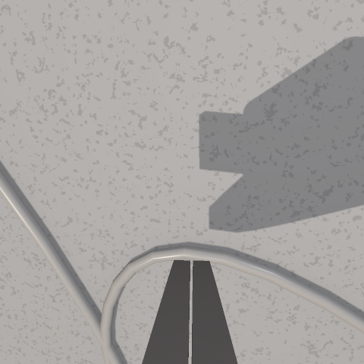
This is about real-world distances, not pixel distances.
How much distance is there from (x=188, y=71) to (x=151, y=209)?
0.067m

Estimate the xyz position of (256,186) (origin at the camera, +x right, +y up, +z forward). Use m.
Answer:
(0.033, -0.002, 0.154)

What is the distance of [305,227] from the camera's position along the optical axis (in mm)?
158

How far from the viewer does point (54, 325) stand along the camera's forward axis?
21.4 cm

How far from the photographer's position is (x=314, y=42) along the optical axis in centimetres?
12.8

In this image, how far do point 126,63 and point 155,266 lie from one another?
0.331 ft

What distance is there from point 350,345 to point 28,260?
0.585ft

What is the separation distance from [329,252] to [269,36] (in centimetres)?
9.8

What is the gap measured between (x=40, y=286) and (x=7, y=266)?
2.2 centimetres

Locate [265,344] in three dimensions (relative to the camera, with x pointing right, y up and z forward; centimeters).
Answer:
(4.6, -8.8, 18.9)

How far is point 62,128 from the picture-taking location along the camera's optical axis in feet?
0.527

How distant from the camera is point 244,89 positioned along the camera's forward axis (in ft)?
0.456

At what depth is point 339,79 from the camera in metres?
0.131

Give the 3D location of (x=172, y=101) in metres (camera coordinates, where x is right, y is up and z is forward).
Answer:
(-0.004, 0.034, 0.146)

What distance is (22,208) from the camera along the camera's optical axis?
0.581 ft

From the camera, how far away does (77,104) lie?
0.155 metres

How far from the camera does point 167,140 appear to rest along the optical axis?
0.504 ft
